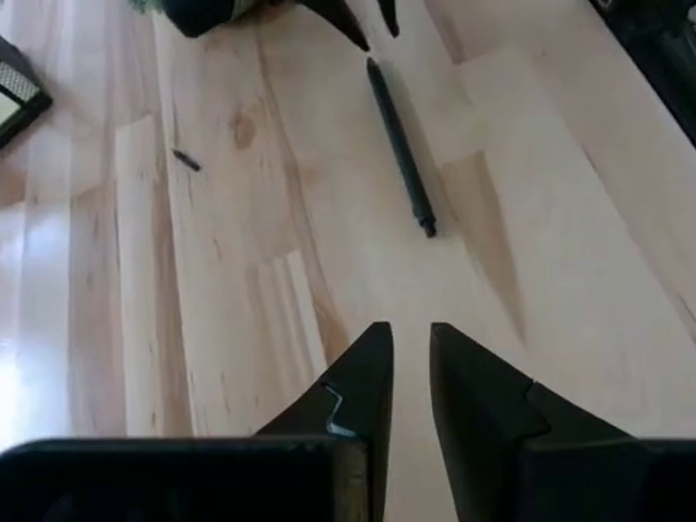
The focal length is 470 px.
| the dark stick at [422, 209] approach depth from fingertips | 17.2cm |
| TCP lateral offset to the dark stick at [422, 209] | right by 1.6cm |
